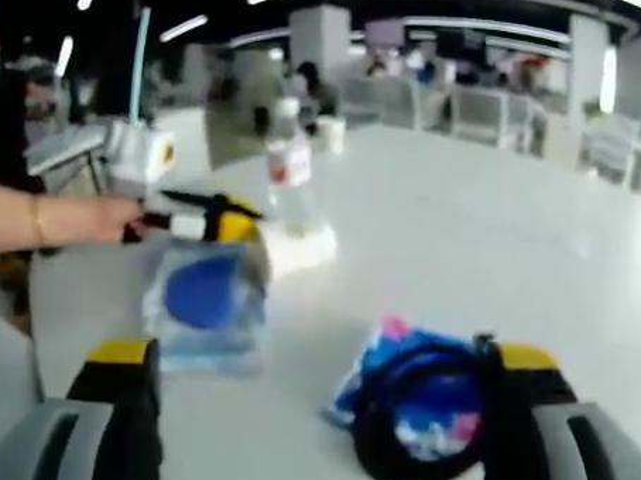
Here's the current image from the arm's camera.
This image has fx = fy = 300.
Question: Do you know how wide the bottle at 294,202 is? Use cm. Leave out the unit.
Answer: 5.8

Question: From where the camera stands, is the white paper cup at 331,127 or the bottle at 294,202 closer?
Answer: bottle

